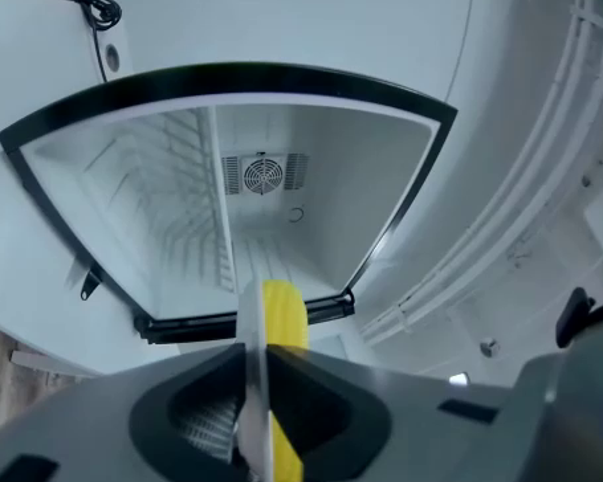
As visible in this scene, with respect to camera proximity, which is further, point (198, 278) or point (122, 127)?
point (198, 278)

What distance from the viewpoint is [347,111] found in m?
0.303

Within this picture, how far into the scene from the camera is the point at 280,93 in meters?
0.128

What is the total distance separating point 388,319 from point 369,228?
237.3cm

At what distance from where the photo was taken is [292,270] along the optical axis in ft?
1.501

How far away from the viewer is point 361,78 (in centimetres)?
13.8

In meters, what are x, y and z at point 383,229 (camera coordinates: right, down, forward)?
(0.125, -0.017, 0.303)

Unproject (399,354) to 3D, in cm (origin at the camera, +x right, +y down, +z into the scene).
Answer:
(143.8, 156.0, 253.9)

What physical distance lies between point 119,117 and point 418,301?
2339mm

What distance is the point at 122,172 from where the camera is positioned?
0.751 feet

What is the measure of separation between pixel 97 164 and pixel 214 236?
1.053 ft

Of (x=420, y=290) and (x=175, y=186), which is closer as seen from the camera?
(x=175, y=186)

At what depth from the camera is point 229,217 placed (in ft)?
1.476

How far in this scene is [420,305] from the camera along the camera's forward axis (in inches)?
74.45

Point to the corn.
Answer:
(285, 321)

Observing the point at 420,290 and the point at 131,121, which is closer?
the point at 131,121

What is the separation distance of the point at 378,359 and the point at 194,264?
2991 millimetres

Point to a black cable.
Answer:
(82, 0)

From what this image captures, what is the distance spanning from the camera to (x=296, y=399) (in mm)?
77
